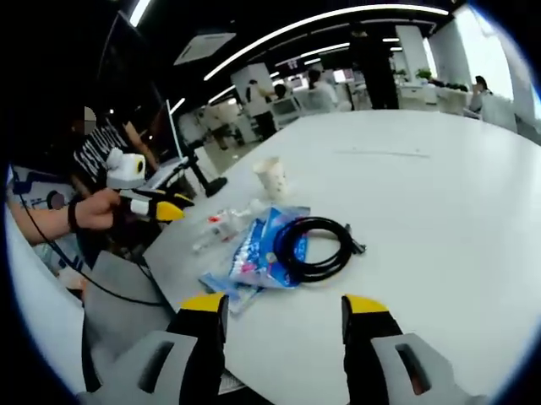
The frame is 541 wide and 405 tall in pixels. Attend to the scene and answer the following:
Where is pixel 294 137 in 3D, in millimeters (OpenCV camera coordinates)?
(69, -344, 773)

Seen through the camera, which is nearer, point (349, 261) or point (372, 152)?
point (349, 261)

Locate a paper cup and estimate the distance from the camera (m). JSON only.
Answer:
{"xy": [271, 176], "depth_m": 0.379}

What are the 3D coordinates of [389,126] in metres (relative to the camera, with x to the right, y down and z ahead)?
(0.425, -0.330, 0.544)

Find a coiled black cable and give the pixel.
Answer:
[314,246]

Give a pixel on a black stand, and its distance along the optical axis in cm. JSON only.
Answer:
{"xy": [203, 179], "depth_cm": 78.5}

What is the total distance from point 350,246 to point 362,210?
92 millimetres

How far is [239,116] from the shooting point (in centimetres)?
369.5

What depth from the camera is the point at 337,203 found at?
331 mm

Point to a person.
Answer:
(94, 160)

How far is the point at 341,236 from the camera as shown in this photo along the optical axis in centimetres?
25.2

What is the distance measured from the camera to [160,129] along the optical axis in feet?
1.86

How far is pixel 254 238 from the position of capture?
0.984 feet

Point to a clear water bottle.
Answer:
(218, 228)

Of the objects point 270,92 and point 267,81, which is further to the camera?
point 267,81

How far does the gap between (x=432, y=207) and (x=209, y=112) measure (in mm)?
4925

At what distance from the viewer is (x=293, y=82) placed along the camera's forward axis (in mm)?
2835

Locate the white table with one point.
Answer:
(439, 211)

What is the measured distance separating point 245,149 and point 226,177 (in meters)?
3.28

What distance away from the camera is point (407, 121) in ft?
1.76

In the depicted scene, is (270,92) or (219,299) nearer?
(219,299)

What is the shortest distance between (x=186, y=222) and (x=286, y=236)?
1.250 feet

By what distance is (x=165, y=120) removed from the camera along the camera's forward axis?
50.4 centimetres
